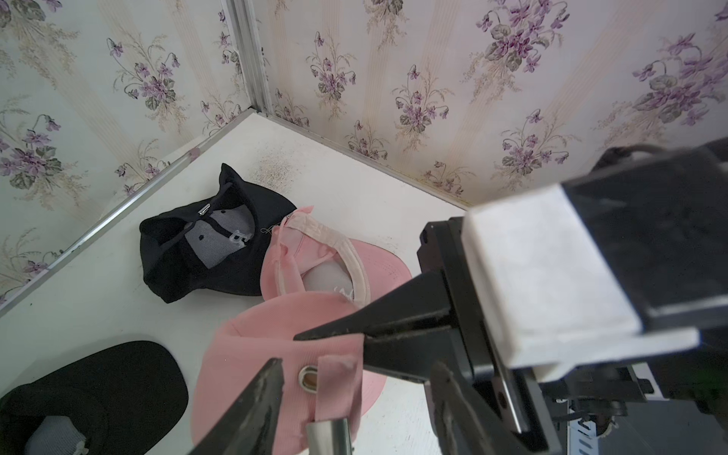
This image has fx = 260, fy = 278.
Determine the lateral and vertical displacement of the end effector required to align it with the strap in the gripper's own frame. Report lengths in millimeters. Use signs: + is left and down.
(+8, +21)
Between the black cap and the eyelet, which lies closer to the gripper fingers?
eyelet
How far must the arm move sideways so the gripper is aligned with the metal buckle? Report lengths in millimeters. Positive means left.
+13
In the approach direction, what's the distance between the fingertips and the strap? Report lengths in millimeters.
7
